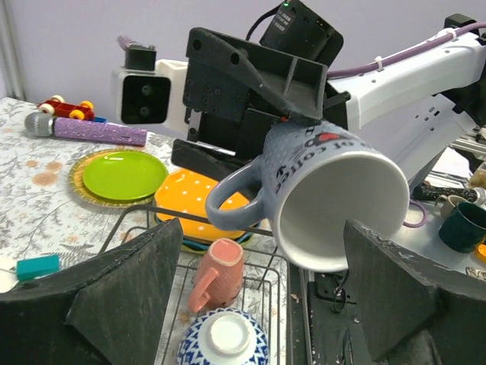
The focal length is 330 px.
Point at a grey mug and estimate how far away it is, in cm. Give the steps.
Position in the image: (330, 182)
Opposite edges: (249, 164), (395, 232)
Span in pixels = sqrt((395 - 249)^2 + (232 - 164)^2) = 161 px
Real span ≈ 8.8 cm
Distance from the camera = focal length * real span / span in pixels = 330 * 8.8 / 161 = 18.0 cm
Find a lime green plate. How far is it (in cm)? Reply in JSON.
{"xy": [122, 176], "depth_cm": 62.9}
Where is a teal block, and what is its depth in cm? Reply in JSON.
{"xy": [33, 268], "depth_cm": 44.9}
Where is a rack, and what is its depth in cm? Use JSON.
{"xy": [261, 299], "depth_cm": 51.6}
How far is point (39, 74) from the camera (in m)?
0.771
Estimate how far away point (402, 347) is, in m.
0.085
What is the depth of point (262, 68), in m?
0.236
